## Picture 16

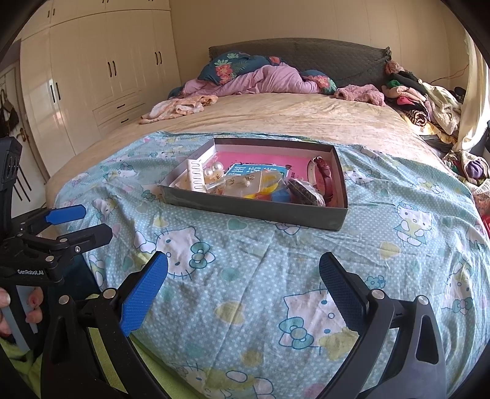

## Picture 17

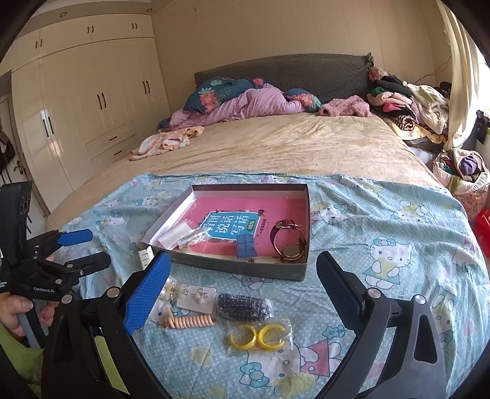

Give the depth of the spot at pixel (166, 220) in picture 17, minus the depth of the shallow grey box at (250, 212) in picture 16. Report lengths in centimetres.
12.9

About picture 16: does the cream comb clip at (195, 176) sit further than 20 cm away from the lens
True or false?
true

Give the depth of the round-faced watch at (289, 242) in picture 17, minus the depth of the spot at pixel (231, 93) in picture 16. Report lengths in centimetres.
-109.0

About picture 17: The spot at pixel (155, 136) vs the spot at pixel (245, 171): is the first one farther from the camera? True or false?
true

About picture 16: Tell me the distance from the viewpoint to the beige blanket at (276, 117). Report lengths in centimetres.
71.1

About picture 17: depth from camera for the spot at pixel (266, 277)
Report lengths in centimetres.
27.0

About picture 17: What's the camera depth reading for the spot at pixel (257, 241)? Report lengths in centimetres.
33.6

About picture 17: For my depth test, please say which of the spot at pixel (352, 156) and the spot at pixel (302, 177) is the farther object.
spot at pixel (352, 156)

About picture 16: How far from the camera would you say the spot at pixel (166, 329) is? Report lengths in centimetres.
16.8

